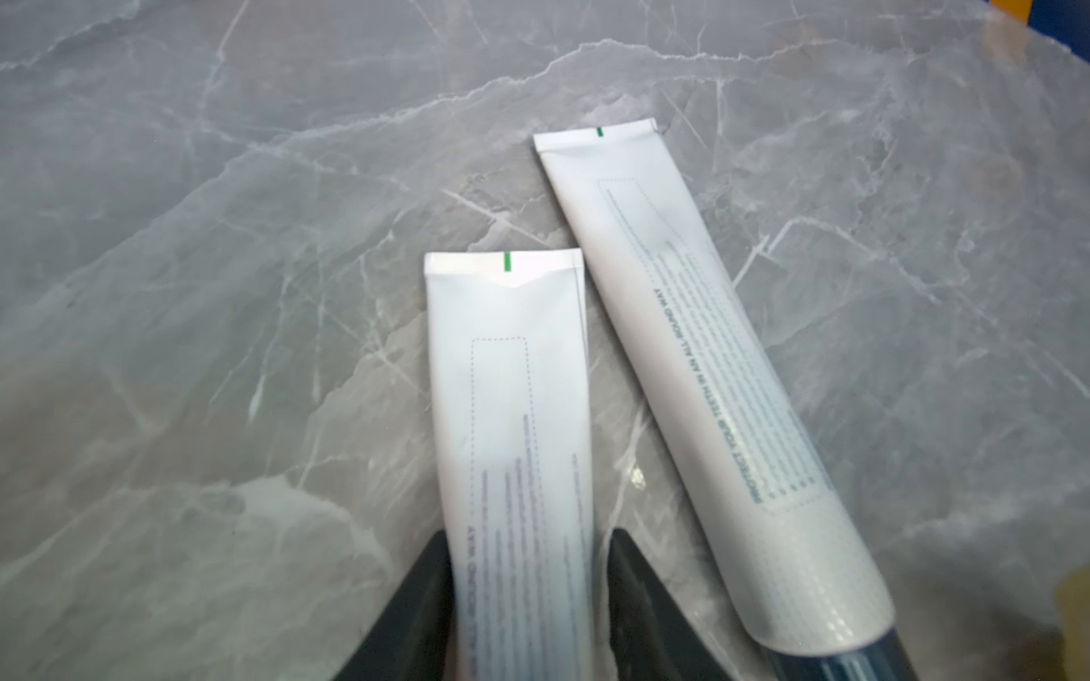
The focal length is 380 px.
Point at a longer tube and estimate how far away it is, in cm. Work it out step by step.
Location: (707, 366)
Edge pixels: (664, 439), (779, 381)
Span in the image = √((779 − 664)² + (439 − 381)²) = 129 px
True span ≈ 3.9 cm
Depth = focal length × true span / span in the image = 380 × 3.9 / 129 = 11.5 cm
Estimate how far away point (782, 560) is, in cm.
9.1
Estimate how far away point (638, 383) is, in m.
0.117
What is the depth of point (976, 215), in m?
0.157
